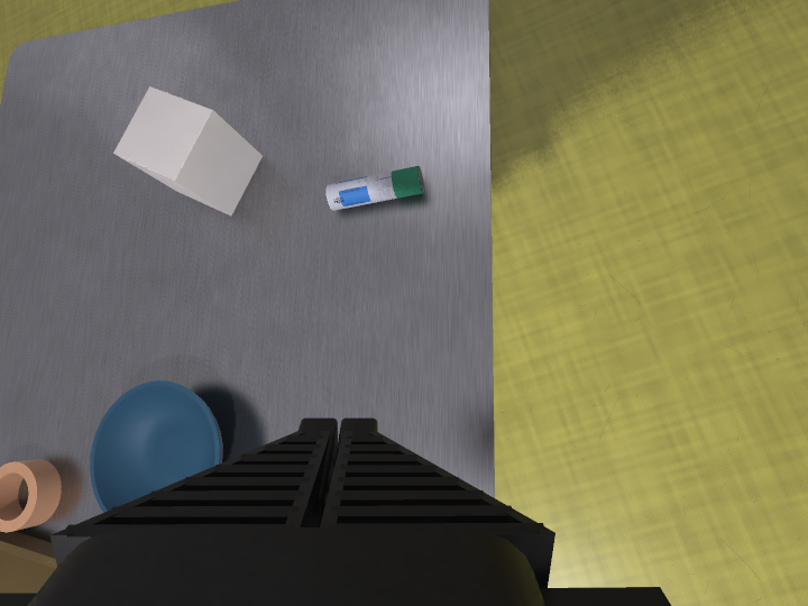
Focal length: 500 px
How far should I advance the hand so its fingertips are level with the block, in mm? Use a full sentence. Along the gripper's pointing direction, the block lies ahead of the fingertips by 233 millimeters.
pointing at the bowl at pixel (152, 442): required horizontal and vertical move
Use mm. Use a full sentence. Depth aside, aligning with the bowl needs a move of 154 millimeters left and 134 millimeters down.
How should the jaws travel relative to themselves to get to the roll of tape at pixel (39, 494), in mm? Use a full sentence. For the jaws to reach the roll of tape, they need to travel 232 millimeters left, 167 millimeters down and 196 millimeters forward.
Need the vertical delta between the gripper's pointing axis and the spot at pixel (779, 214) in tool coordinates. Use mm. Use a full sentence. Viewed through the wrist-mounted camera, the spot at pixel (779, 214) is displaced vertically from the gripper's boresight by 27 millimeters up.
lateral/vertical alignment correction for the battery
Use mm. Use a full sentence. For a straight-on approach to the battery, shift the end effector 5 millimeters right and 37 millimeters up.
on the wrist cam picture how far up or down is the block from where the fingers aim
Use mm. Use a full sentence. The vertical component of the block's offset from the gripper axis, in the wrist image, is 62 millimeters up.
